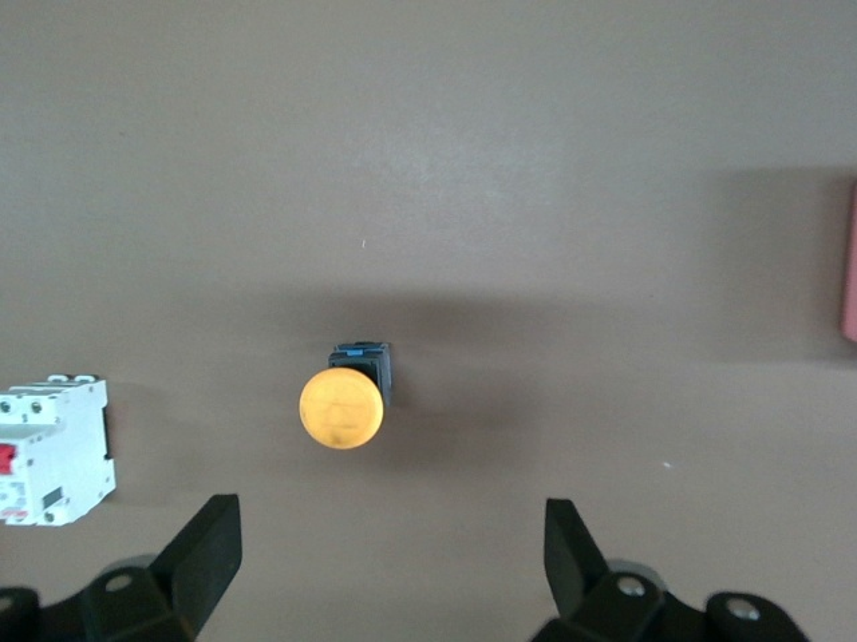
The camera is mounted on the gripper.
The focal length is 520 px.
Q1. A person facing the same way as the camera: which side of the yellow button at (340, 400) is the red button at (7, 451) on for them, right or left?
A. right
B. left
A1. B

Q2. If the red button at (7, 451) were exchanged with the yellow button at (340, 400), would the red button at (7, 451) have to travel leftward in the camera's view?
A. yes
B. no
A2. B

